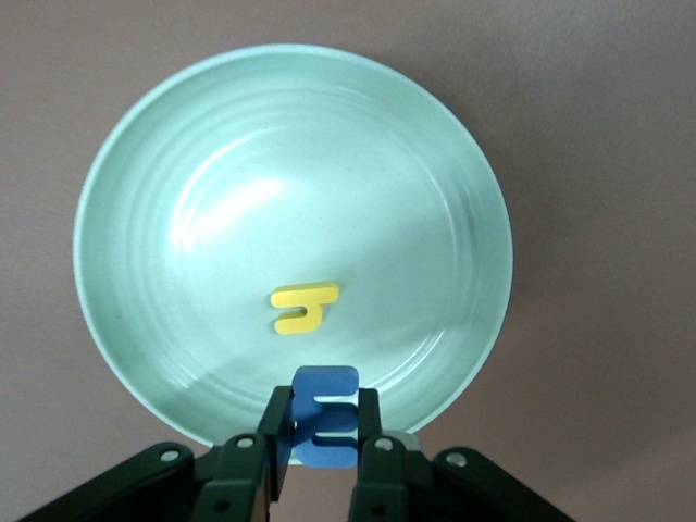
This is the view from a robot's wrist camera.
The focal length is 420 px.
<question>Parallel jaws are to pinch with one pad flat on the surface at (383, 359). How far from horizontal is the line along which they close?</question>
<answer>84 degrees.</answer>
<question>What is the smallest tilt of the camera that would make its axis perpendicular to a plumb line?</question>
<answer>75 degrees.</answer>
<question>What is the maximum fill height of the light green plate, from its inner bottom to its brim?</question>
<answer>0.02m.</answer>
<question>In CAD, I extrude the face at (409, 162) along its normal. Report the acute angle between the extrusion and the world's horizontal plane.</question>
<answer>70 degrees.</answer>
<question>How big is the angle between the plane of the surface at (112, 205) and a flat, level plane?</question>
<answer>41 degrees.</answer>
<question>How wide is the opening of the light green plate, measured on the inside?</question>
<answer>0.19m.</answer>
